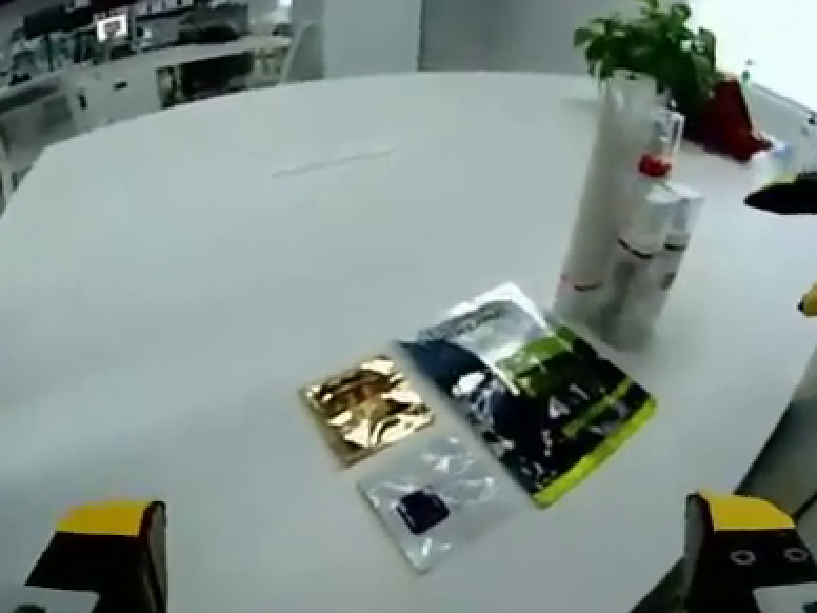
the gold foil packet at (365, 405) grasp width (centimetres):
6.2
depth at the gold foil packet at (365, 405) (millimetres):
269
